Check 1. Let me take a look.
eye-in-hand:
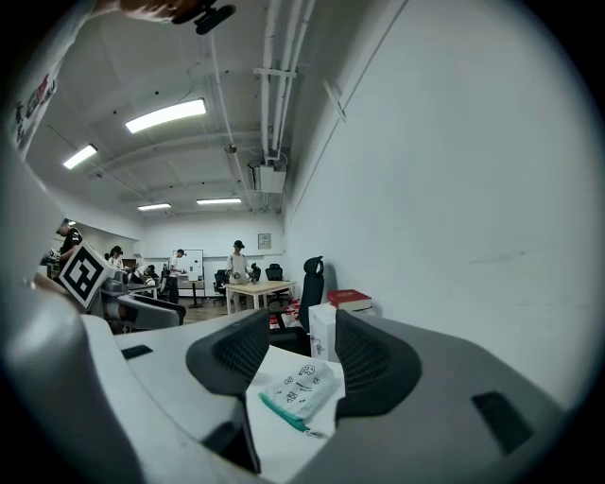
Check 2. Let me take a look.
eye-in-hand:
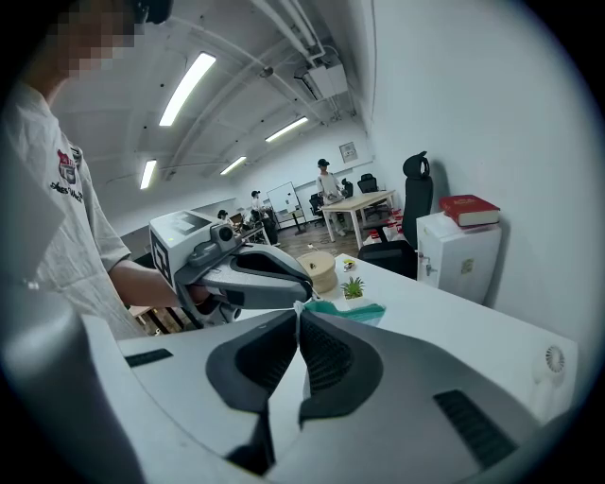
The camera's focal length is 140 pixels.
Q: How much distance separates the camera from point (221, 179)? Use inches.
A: 214.7 inches
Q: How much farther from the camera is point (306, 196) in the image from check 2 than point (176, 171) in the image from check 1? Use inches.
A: 91.1 inches
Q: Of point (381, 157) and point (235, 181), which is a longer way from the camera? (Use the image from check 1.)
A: point (235, 181)
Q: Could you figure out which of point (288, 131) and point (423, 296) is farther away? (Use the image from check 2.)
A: point (288, 131)
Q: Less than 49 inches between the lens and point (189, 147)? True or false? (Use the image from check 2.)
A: false
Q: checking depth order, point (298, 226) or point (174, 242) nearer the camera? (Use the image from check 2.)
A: point (174, 242)
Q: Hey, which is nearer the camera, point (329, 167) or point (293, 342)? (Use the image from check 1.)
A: point (293, 342)
